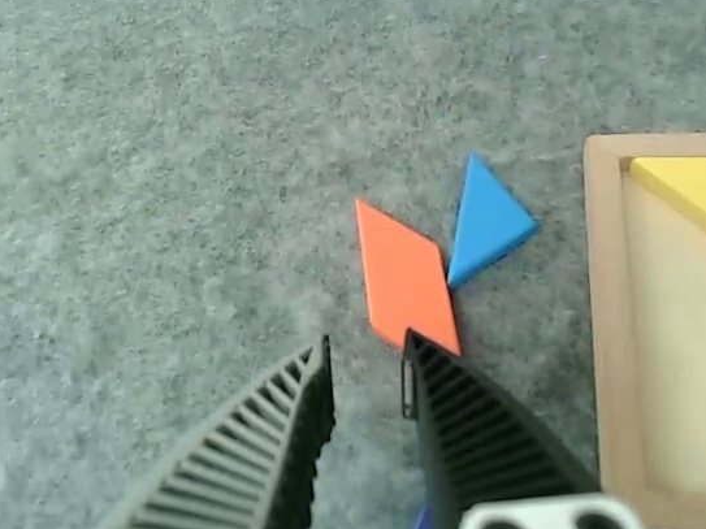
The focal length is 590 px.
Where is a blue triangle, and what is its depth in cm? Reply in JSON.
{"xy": [492, 222], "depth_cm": 18.6}
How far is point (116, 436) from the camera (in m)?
0.181
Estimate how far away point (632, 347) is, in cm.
16.5
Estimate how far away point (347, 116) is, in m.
0.225
